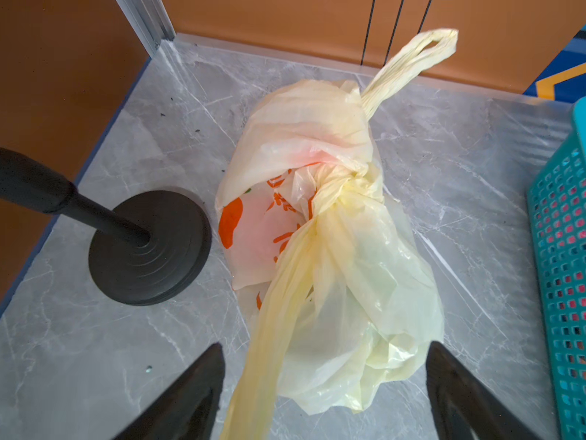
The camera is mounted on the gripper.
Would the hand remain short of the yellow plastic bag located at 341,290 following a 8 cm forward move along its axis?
No.
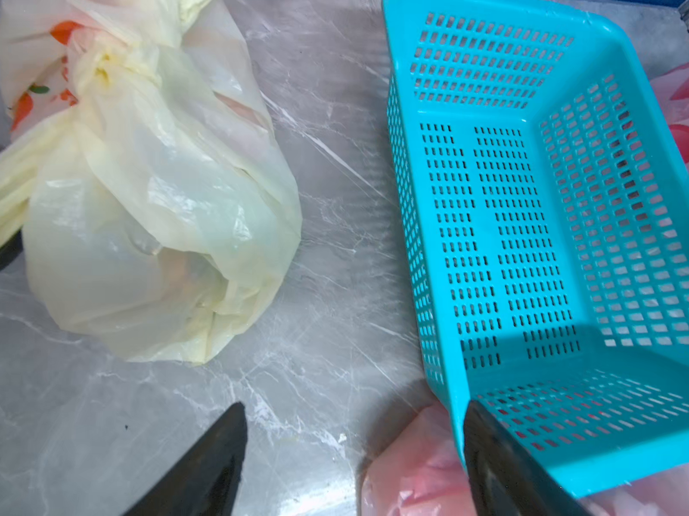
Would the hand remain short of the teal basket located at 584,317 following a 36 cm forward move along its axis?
No.
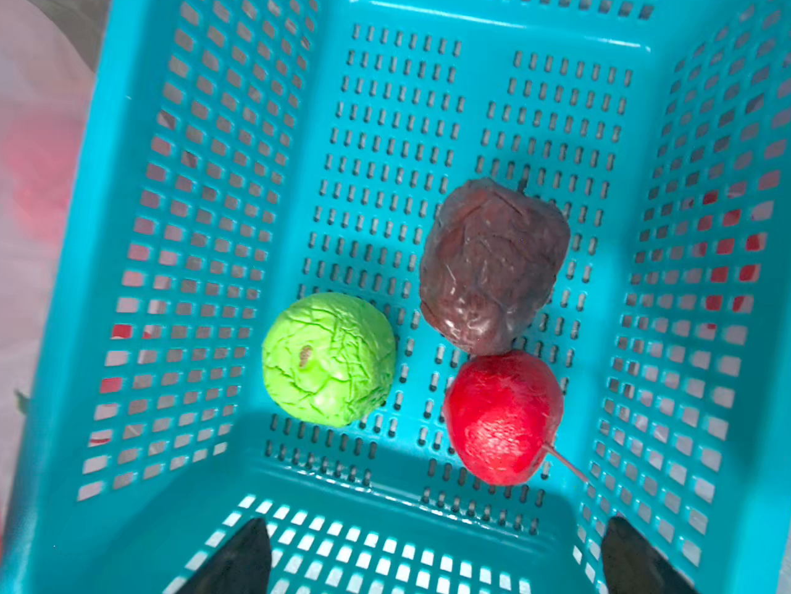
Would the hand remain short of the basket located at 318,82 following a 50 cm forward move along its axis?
No.
